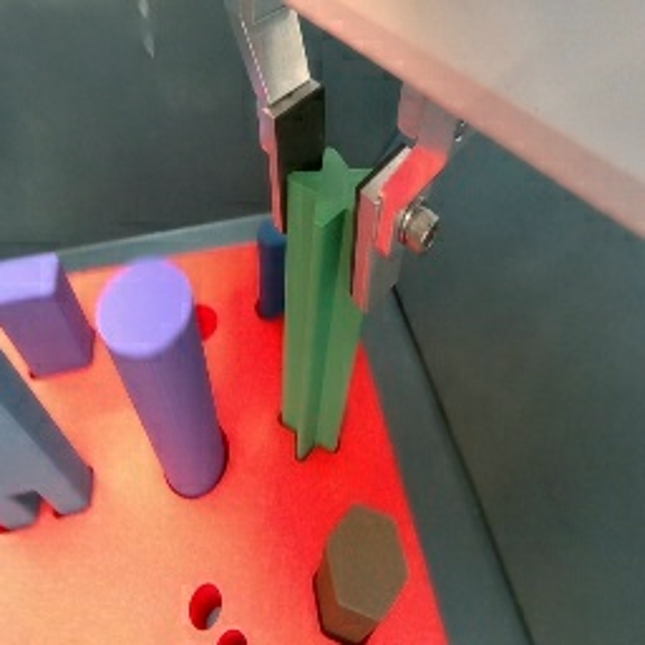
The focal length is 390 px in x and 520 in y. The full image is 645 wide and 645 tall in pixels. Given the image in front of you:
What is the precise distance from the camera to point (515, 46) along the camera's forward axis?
0.063 meters

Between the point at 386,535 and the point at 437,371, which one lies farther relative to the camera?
the point at 437,371

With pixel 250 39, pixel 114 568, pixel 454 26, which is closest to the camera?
pixel 454 26

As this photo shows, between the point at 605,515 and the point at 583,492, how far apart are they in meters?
0.013

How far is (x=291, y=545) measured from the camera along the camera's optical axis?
20.0 cm

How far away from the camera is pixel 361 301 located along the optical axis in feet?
0.439

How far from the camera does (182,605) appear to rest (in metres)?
0.183

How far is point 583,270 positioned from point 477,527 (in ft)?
0.466

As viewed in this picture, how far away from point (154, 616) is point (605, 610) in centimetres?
22.9

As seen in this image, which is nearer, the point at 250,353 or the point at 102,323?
the point at 102,323

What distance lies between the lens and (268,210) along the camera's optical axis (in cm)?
37.9

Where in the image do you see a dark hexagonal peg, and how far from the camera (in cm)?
[361,568], 15.0 cm

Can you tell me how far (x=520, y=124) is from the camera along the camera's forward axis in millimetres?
66

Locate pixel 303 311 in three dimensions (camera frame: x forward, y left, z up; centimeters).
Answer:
(16.7, 0.5, 0.4)

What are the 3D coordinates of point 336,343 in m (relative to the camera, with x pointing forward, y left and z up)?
(0.179, -0.010, -0.007)

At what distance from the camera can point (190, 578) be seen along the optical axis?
189 mm

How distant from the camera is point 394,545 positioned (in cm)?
15.4

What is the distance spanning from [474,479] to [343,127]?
249mm
